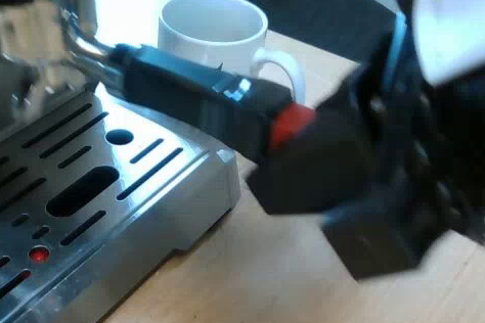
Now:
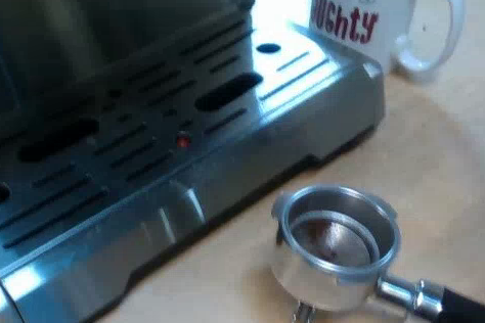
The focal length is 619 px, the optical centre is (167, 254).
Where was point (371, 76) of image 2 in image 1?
[225, 161]
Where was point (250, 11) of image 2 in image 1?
[95, 93]
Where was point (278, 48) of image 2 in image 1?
[130, 136]
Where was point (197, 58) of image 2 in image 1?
[44, 151]
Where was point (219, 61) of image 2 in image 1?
[68, 154]
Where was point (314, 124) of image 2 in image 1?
[176, 219]
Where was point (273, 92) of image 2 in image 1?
[131, 189]
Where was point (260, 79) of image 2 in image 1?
[115, 174]
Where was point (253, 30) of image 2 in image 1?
[101, 115]
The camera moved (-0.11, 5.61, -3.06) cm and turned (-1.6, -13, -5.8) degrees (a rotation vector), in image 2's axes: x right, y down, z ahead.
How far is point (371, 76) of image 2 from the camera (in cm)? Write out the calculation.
In image 1: (225, 161)
Lens distortion: small
Corrected for the turn = (225, 161) rotated by (1.6, 13, 5.8) degrees = (384, 152)
Shift in y = 152 - 76 = 76 px
Pixels from centre = 152 - 254 = -102 px
Depth = (focal length * move down - pixels from centre * move ahead) / shift = (619 * 5.61 - (-102) * (-3.06)) / 76 = (3472.59 - 312.12) / 76 = 3160.47 / 76 = 41.6 cm
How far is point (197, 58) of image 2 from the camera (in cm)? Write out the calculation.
In image 1: (44, 151)
Lens distortion: small
Corrected for the turn = (44, 151) rotated by (1.6, 13, 5.8) degrees = (197, 130)
Shift in y = 130 - 58 = 72 px
Pixels from centre = 130 - 254 = -124 px
Depth = (focal length * move down - pixels from centre * move ahead) / shift = (619 * 5.61 - (-124) * (-3.06)) / 72 = (3472.59 - 379.44) / 72 = 3093.15 / 72 = 43.0 cm
